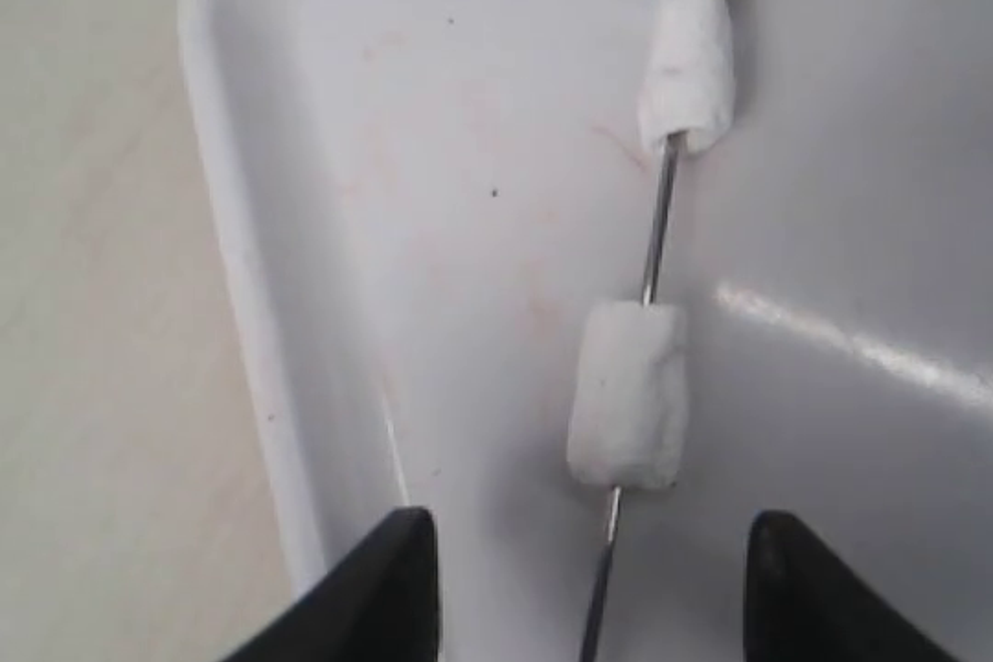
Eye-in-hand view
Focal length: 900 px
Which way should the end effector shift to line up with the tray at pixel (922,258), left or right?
Confirmed: right.
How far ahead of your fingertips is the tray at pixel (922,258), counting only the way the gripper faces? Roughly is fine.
4 cm from the fingertips.
